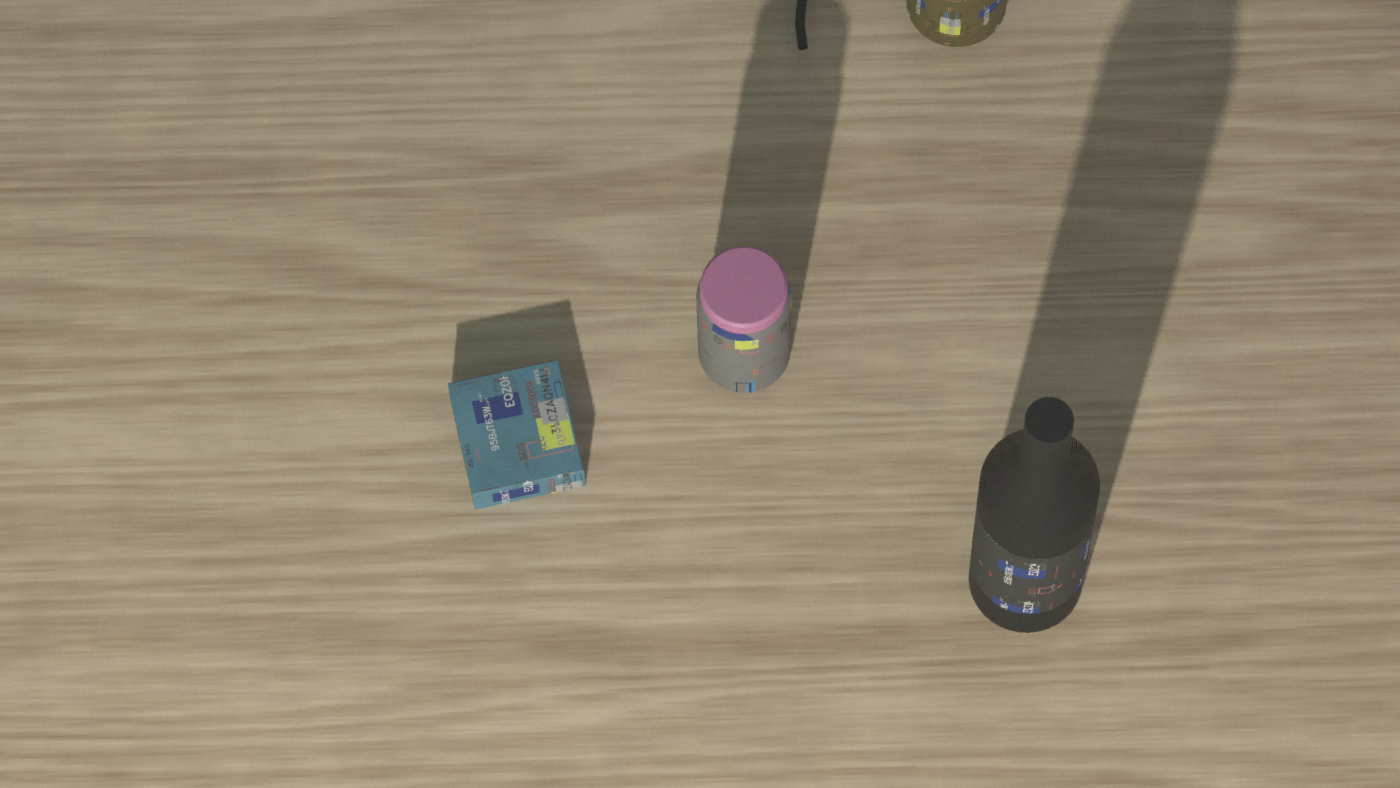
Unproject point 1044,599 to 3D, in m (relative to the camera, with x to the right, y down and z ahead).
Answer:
(0.224, 0.133, 3.281)

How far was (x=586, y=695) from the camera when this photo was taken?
333.2 cm

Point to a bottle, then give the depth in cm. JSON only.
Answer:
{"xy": [1034, 522], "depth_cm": 315.8}

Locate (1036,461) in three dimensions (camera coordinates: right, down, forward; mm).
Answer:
(207, 41, 3106)

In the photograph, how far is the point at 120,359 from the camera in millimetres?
3421

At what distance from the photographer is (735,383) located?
3.385 m

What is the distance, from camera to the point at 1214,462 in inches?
133.26

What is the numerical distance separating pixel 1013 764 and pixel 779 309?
1.101 feet

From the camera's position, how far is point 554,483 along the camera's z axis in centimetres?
336.5

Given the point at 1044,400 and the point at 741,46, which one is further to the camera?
the point at 741,46

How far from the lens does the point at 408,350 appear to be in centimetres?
342.0

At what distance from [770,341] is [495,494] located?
0.693ft

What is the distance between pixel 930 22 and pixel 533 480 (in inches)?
16.79

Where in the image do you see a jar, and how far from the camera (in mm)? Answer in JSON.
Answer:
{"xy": [744, 319], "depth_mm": 3295}

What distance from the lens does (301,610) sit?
3356 mm

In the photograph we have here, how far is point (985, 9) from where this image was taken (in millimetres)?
3443

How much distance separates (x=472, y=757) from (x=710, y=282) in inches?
13.73

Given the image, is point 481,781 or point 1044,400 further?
point 481,781
